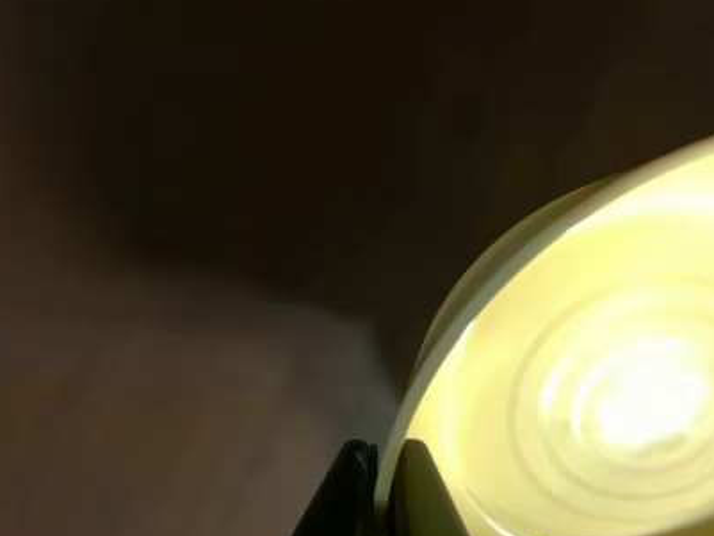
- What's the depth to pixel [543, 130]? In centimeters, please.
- About 10.5 centimeters from the camera.
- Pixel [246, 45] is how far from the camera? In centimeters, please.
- It's about 10.6 centimeters away.
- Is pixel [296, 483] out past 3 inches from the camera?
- Yes.
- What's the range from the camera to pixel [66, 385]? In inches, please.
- The depth is 5.2 inches.
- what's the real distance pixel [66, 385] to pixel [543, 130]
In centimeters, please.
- That's roughly 11.6 centimeters.
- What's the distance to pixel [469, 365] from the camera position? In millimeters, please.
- It's 111 millimeters away.
